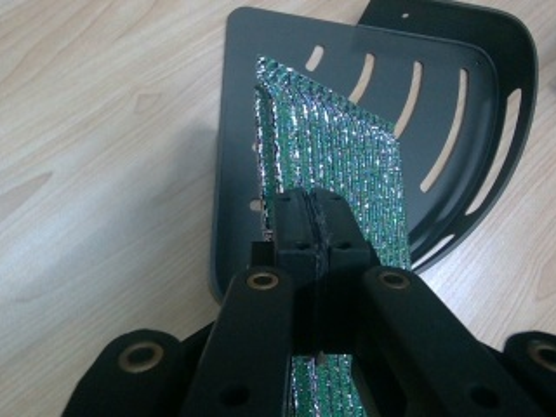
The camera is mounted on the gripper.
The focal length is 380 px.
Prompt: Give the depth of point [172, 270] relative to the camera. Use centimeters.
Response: roughly 22.4 cm

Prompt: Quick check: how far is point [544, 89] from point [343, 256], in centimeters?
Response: roughly 33.8 cm

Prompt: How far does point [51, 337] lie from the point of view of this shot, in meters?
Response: roughly 0.202 m

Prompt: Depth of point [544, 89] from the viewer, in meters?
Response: roughly 0.321 m

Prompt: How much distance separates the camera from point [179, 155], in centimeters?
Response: roughly 24.1 cm

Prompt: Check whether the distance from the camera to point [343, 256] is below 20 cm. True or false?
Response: true

